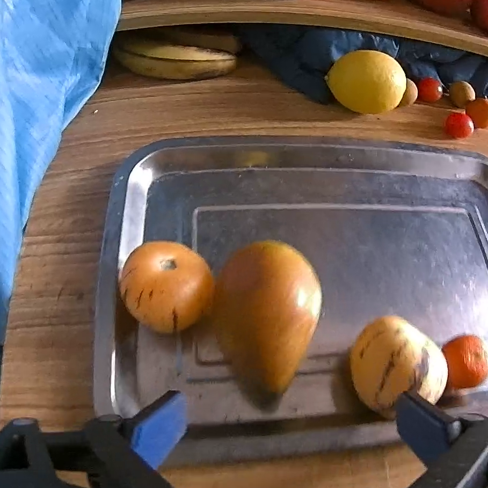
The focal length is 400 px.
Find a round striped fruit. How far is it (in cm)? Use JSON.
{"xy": [165, 285], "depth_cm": 18.0}
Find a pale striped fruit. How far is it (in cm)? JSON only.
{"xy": [394, 358], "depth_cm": 17.5}
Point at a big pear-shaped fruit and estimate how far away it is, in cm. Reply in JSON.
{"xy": [269, 315], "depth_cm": 17.4}
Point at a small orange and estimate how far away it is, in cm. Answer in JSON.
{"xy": [465, 360], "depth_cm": 20.0}
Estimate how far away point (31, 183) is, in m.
0.227
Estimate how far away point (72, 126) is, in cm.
26.6
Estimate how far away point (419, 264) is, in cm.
25.0
